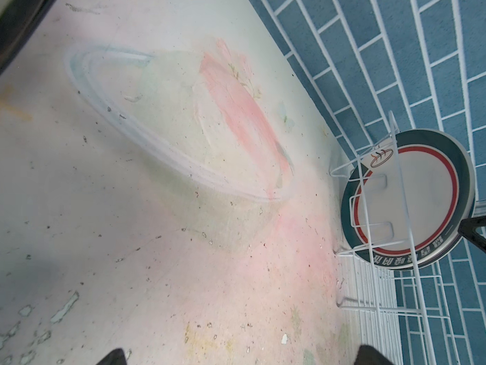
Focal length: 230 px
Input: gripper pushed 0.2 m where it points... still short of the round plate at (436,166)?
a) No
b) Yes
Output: b
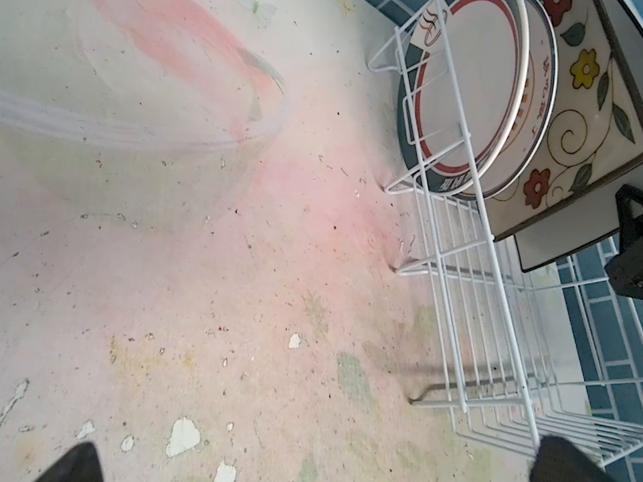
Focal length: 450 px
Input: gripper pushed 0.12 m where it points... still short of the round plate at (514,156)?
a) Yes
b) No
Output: a
